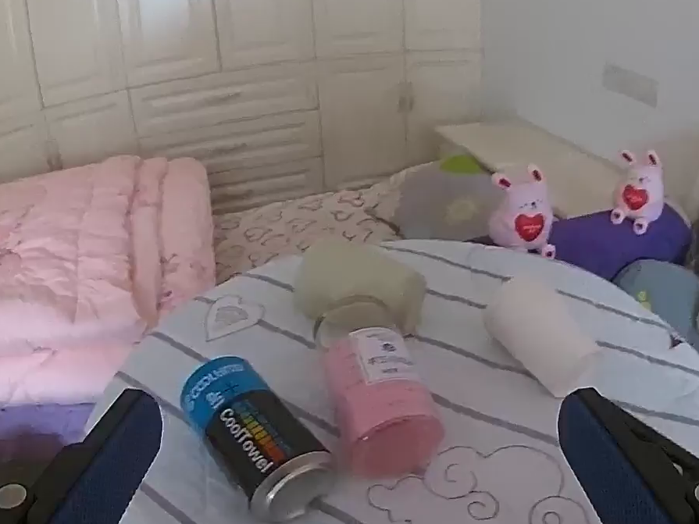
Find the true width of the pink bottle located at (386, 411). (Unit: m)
0.059
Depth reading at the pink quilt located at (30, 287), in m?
0.793
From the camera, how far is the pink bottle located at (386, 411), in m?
0.284
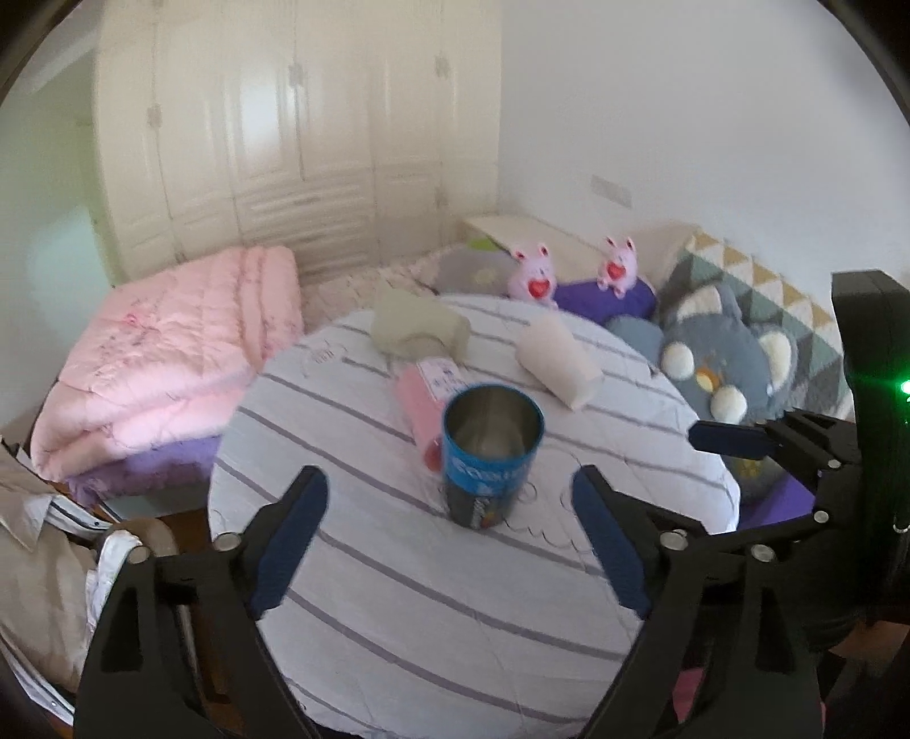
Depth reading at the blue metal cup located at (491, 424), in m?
0.250
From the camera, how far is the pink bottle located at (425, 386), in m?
0.308
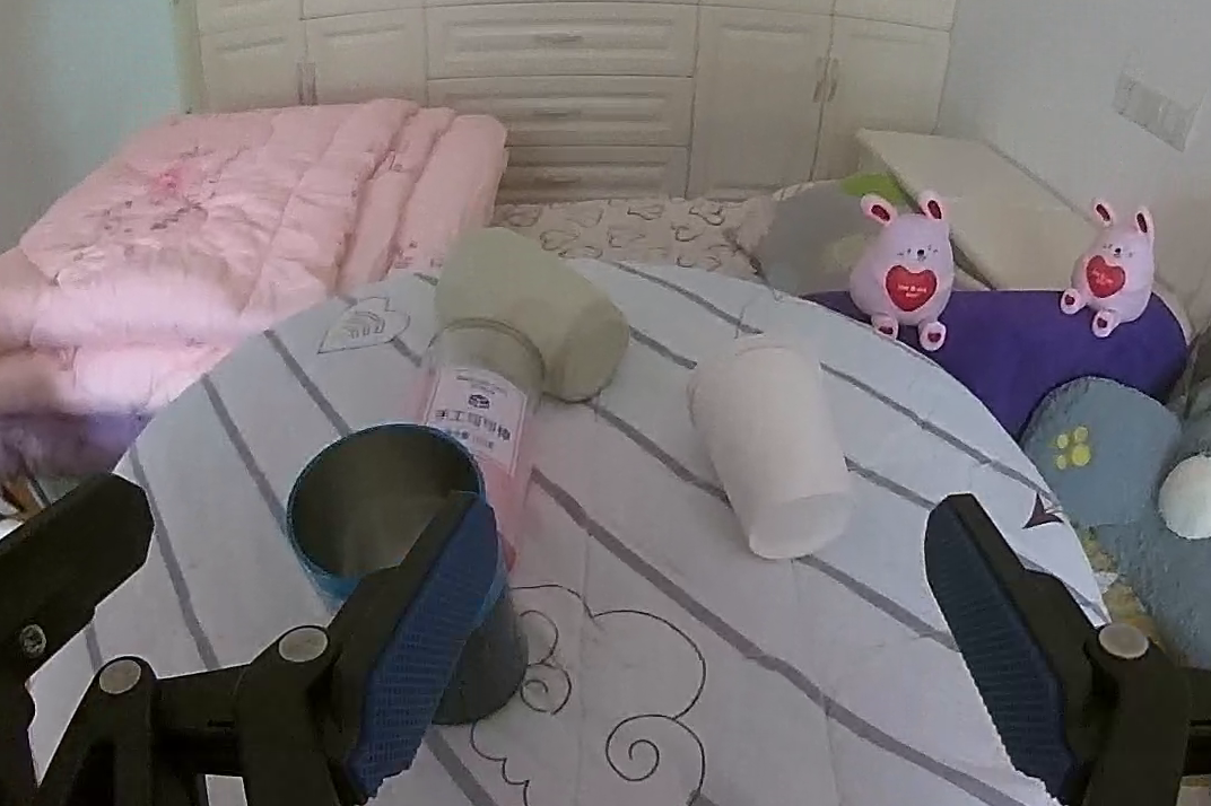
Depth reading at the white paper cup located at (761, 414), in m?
0.317
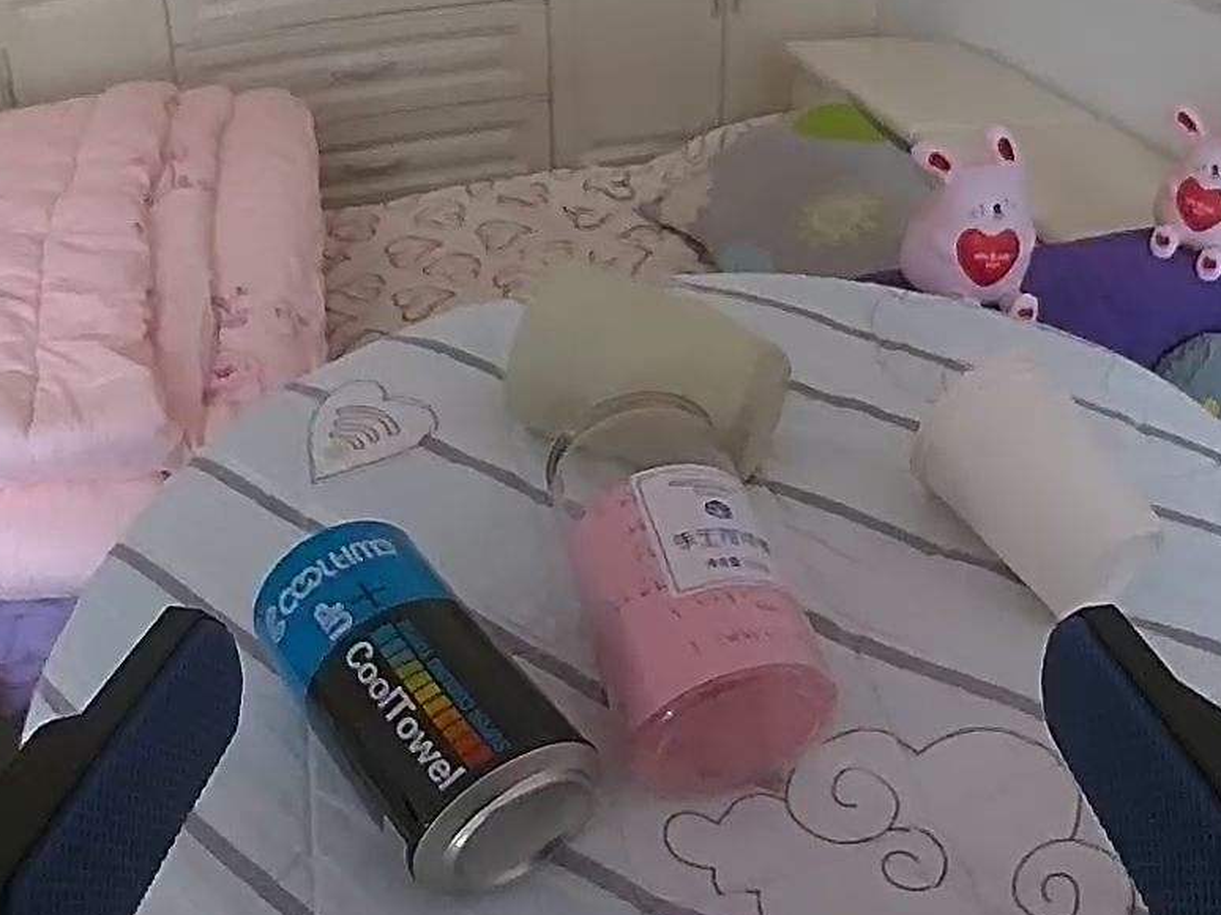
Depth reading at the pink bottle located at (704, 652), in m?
0.259
